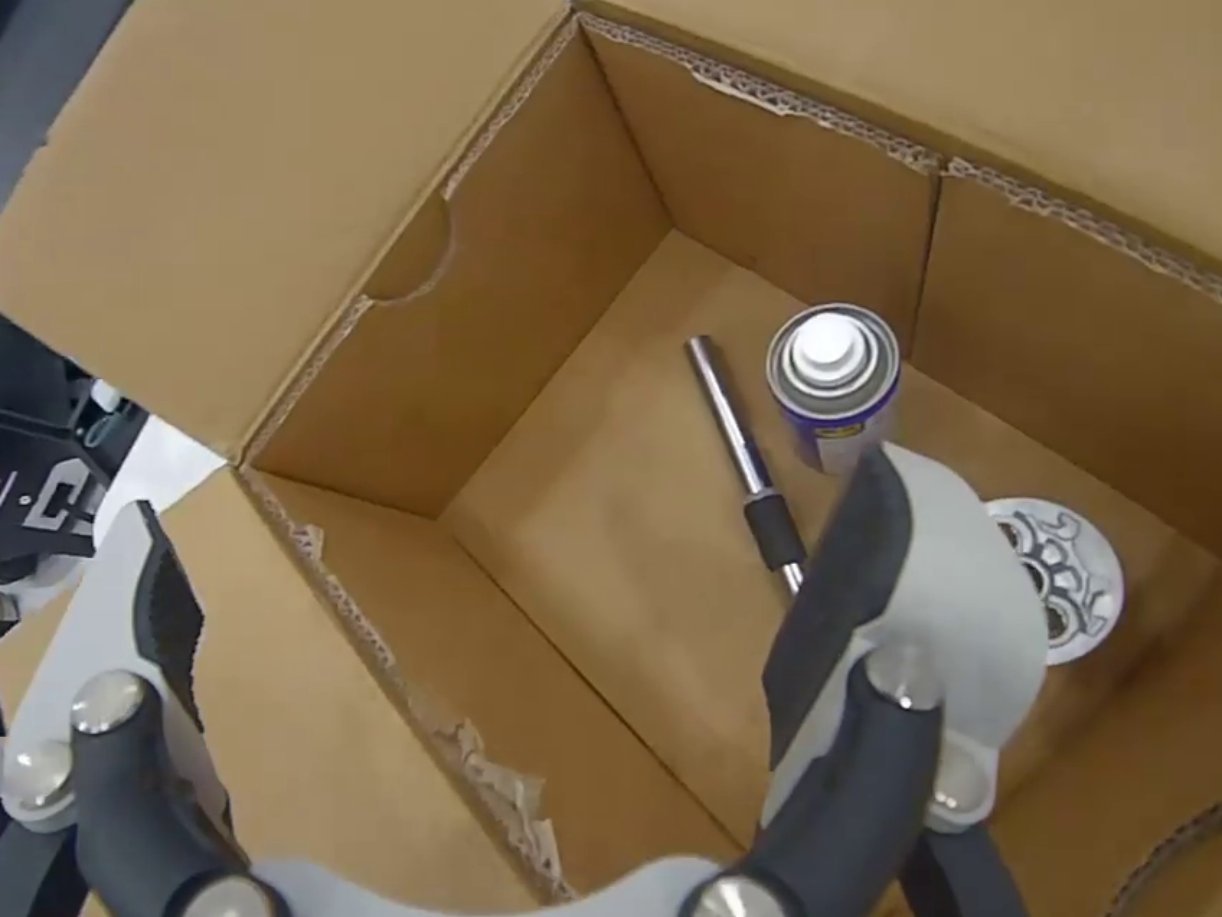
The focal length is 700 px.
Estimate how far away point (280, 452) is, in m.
0.299
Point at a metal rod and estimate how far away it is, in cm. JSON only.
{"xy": [751, 470], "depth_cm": 33.0}
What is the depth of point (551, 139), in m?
0.290
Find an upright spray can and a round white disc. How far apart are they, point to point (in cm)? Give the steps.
Upright spray can: at (833, 387), depth: about 24.0 cm
Round white disc: at (1059, 563), depth: about 23.3 cm
Gap in the image plane: about 9.8 cm
Depth gap = 24.0 - 23.3 = 0.7 cm
Distance = sqrt(gap in the image plane^2 + depth gap^2) = sqrt(9.8^2 + 0.7^2) = 9.8 cm
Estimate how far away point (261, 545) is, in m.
0.261
